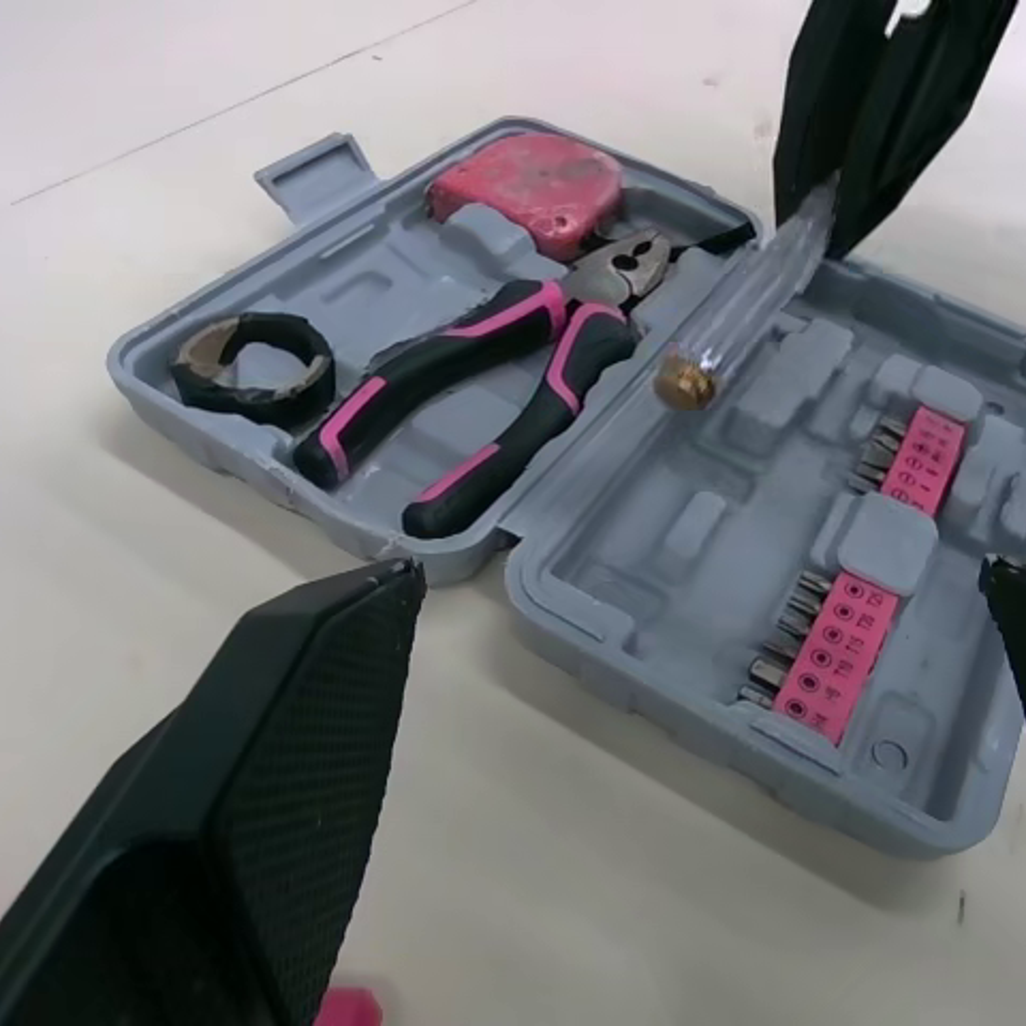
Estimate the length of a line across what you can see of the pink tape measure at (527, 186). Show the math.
Real size ≈ 6.3 cm
Edge pixels: (453, 162), (614, 215)
Apparent size = √((614 - 453)² + (215 - 162)²) = 169 px
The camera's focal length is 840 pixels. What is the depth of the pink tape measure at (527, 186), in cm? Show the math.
Distance = focal length × real size / apparent size = 840 × 6.3 / 169 = 31.3 cm
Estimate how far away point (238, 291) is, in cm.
25.4
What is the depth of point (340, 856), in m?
0.08
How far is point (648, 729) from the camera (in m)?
0.19
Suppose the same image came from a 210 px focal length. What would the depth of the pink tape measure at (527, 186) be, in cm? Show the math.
Distance = focal length × real size / apparent size = 210 × 6.3 / 169 = 7.8 cm
